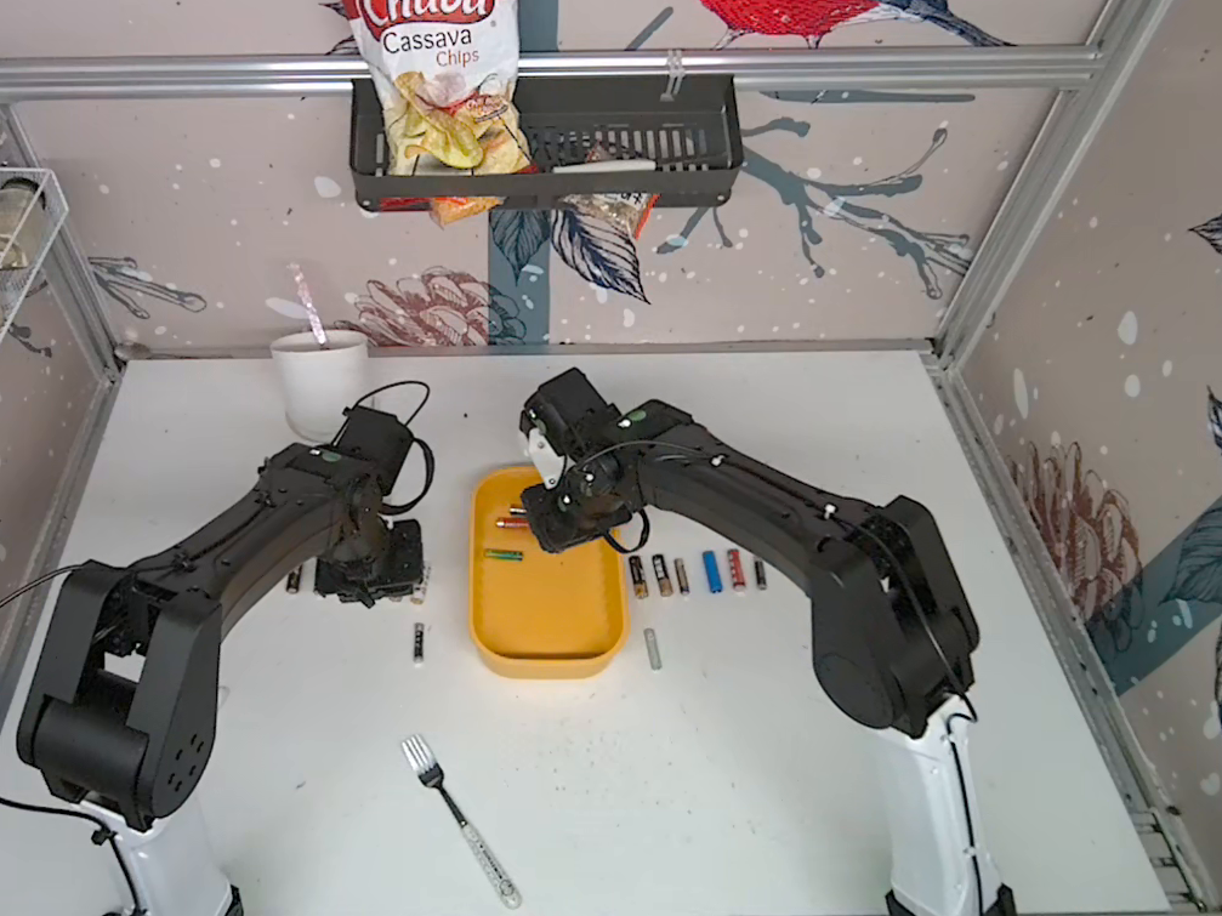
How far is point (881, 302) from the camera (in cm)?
123.8
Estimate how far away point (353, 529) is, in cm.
70.5
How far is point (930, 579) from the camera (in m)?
0.566
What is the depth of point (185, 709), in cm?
48.1
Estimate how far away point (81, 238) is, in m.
1.144
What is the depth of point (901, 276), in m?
1.223
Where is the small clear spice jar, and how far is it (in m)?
(12, 210), 0.884 m
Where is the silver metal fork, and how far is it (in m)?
(424, 764), 0.870 m
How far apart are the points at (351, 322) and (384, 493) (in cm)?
50.4
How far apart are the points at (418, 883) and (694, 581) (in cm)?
43.1
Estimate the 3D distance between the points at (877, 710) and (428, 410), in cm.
49.2
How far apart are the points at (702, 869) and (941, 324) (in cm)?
83.4
